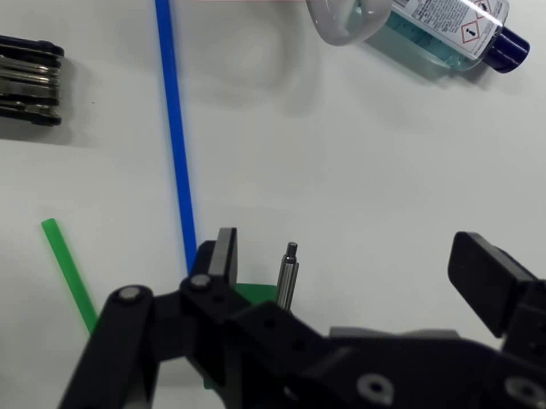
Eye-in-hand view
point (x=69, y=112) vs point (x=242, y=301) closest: Point (x=242, y=301).
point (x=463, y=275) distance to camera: 153 millimeters.
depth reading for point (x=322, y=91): 263 millimeters.
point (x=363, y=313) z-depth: 305 millimeters.
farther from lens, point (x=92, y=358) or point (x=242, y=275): Point (x=242, y=275).
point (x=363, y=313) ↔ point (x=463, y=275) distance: 162 millimeters.
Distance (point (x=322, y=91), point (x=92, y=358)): 223 millimeters.
